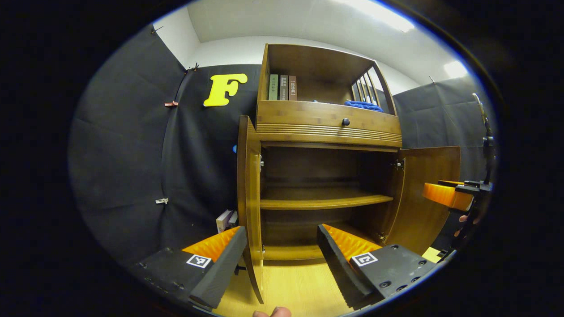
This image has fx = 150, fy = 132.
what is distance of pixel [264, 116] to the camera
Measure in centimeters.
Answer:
Somewhere near 43.6 centimeters.
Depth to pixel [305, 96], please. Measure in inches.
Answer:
Estimated at 33.0 inches.
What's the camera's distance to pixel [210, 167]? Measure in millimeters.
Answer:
I'd say 814 millimeters.
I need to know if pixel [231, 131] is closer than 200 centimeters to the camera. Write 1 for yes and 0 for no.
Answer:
1
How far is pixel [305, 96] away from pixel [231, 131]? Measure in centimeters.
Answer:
The distance is about 53.9 centimeters.
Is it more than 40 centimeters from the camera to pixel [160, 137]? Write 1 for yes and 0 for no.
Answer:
1
